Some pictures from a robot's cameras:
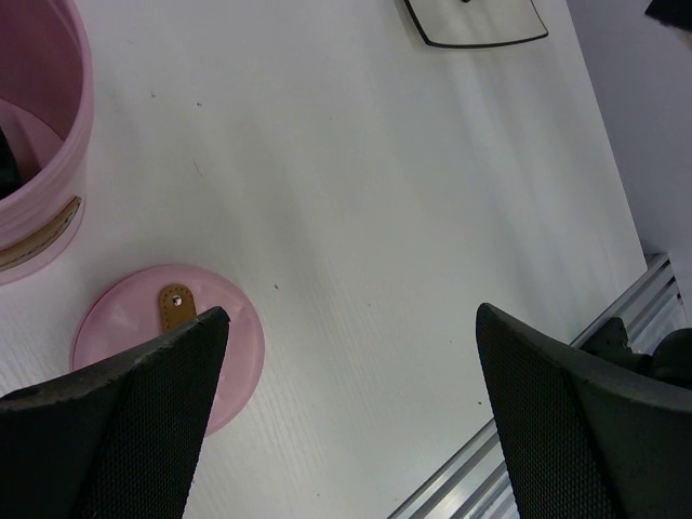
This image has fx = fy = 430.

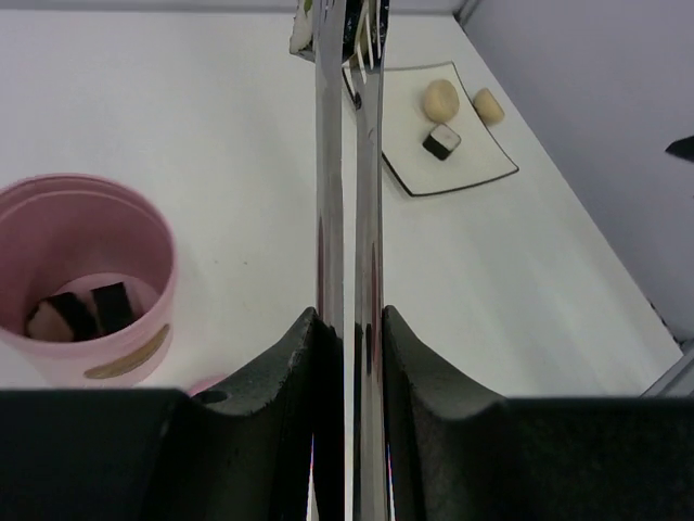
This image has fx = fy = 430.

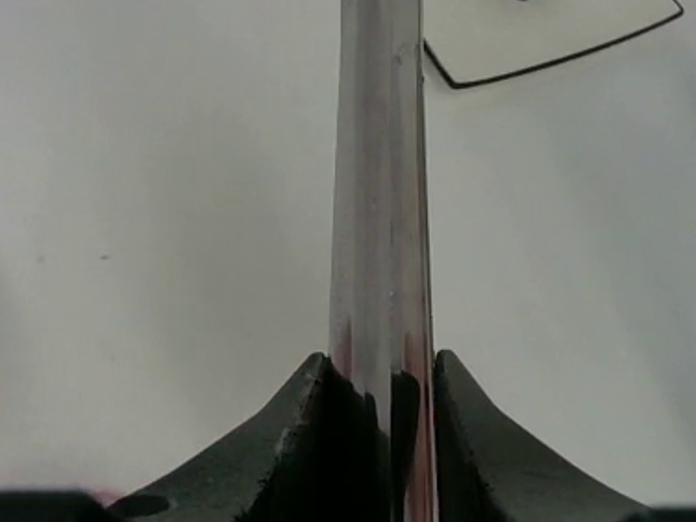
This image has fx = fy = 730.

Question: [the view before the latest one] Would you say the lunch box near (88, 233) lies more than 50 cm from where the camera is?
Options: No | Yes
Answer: No

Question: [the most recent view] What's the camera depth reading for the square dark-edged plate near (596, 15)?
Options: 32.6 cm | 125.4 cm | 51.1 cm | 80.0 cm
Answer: 51.1 cm

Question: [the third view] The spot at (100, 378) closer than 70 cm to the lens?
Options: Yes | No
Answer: Yes

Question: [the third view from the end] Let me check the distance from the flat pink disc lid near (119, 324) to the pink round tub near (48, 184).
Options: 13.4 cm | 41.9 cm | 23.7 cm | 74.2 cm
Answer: 13.4 cm

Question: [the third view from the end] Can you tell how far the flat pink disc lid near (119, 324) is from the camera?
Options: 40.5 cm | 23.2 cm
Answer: 23.2 cm

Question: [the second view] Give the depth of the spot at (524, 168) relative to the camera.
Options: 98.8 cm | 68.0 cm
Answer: 68.0 cm

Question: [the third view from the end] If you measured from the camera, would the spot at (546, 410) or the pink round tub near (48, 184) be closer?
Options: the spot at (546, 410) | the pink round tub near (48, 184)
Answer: the spot at (546, 410)

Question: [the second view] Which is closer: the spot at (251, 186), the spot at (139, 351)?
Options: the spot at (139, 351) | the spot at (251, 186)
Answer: the spot at (139, 351)

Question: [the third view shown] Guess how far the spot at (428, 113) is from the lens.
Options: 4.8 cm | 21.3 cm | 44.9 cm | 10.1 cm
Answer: 44.9 cm

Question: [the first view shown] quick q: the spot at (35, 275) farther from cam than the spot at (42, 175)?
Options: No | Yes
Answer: Yes

